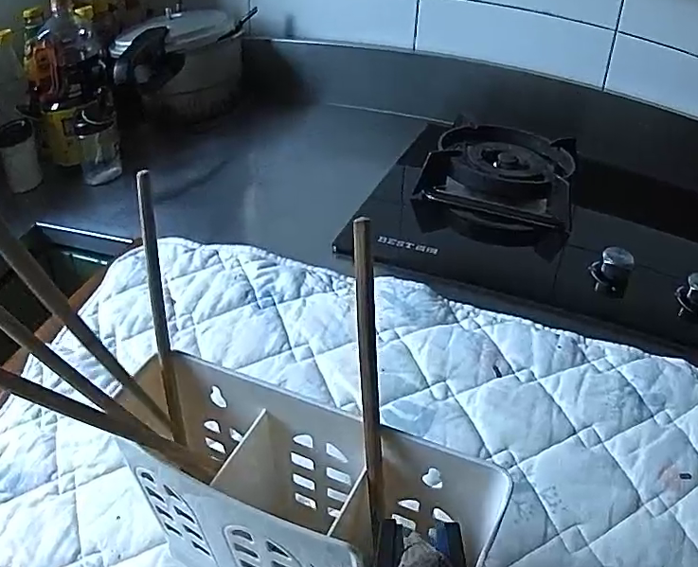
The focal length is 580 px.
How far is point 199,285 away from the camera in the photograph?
586mm

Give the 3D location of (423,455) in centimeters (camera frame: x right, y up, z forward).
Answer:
(3.4, -8.0, 26.1)

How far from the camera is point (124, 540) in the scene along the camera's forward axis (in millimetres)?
360

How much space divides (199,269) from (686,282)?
57.3 centimetres

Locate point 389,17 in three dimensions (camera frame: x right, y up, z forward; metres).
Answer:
(0.060, 0.477, 0.961)

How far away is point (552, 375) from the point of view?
19.04 inches

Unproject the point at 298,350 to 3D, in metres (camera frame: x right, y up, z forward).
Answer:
(-0.044, -0.059, 0.513)

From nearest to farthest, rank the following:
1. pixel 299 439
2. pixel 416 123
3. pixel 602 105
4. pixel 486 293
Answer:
pixel 299 439 < pixel 486 293 < pixel 602 105 < pixel 416 123

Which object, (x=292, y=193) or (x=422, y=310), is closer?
(x=422, y=310)

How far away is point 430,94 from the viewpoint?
0.991 meters

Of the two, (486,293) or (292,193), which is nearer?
(486,293)

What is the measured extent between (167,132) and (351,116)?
325mm

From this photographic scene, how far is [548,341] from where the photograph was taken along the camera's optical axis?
0.515m

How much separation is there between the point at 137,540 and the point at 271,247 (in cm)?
39.3

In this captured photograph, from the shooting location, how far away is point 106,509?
14.94 inches

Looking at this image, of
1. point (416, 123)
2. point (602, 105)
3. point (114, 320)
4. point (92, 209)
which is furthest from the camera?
point (416, 123)

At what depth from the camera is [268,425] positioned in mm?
300

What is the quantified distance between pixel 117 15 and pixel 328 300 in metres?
0.844

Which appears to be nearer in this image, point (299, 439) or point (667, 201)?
point (299, 439)

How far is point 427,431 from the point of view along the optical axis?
437mm

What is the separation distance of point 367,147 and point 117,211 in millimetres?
389

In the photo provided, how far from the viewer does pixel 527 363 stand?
495 mm

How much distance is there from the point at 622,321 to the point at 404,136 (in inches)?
19.60
